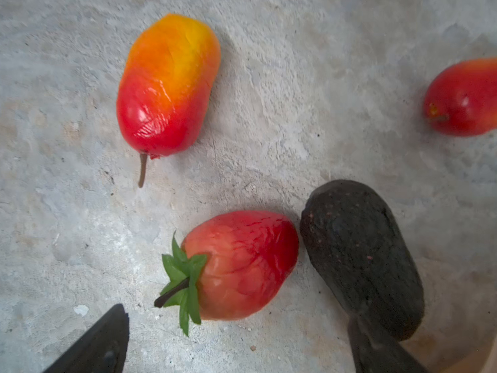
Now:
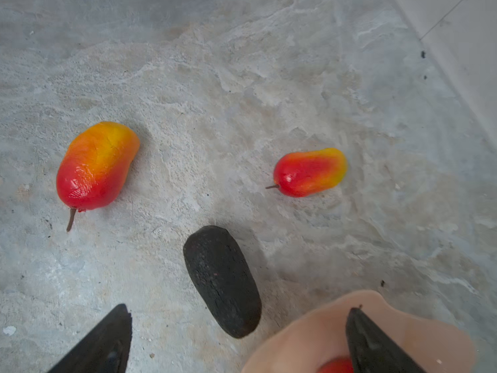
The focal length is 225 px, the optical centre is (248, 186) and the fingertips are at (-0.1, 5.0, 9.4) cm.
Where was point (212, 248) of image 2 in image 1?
[362, 215]
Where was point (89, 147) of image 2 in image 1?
[160, 52]
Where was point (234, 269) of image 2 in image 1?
[395, 249]
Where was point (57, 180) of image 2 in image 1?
[118, 110]
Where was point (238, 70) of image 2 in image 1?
out of view
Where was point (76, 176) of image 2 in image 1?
[146, 100]
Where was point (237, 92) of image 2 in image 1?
out of view
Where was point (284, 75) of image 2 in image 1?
out of view
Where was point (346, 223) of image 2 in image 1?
out of view
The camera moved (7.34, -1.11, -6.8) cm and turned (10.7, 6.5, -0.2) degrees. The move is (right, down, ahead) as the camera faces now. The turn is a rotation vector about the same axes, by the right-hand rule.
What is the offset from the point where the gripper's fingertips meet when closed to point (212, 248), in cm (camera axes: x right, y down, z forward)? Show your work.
In image 1: (362, 215)
Lens distortion: small
With the camera's turn undone = (362, 215) rotated by (-10.7, -6.5, 0.2) degrees = (335, 257)
Shift in x = 335 - 212 = 123 px
Pixels from centre = 335 - 248 = 87 px
Depth = (focal length × move right - pixels from centre × move ahead) / shift = (225 × 7.34 - 87 × (-6.8)) / 123 = (1651.5 - (-591.6)) / 123 = 2243.1 / 123 = 18.2 cm
Right of the camera ≈ -2.9 cm
Down from the camera ≈ 4.6 cm
Offset = (right, down, depth) - fingertips = (-2.9, 4.6, 18.2) - (-0.1, 5.0, 9.4) = (-2.8, -0.4, 8.8) cm
Would closing now pinch that exact spot? no
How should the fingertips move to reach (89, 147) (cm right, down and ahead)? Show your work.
In image 1: (160, 52)
Lens distortion: small
With the camera's turn undone = (160, 52) rotated by (-10.7, -6.5, 0.2) degrees = (139, 98)
Shift in x = 139 - 89 = 50 px
Pixels from centre = 139 - 248 = -109 px
Depth = (focal length × move right - pixels from centre × move ahead) / shift = (225 × 7.34 - (-109) × (-6.8)) / 50 = (1651.5 - 741.2) / 50 = 910.3 / 50 = 18.2 cm
Right of the camera ≈ -12.9 cm
Down from the camera ≈ -3.0 cm
Offset = (right, down, depth) - fingertips = (-12.9, -3.0, 18.2) - (-0.1, 5.0, 9.4) = (-12.8, -8.0, 8.8) cm
Would closing now pinch that exact spot? no
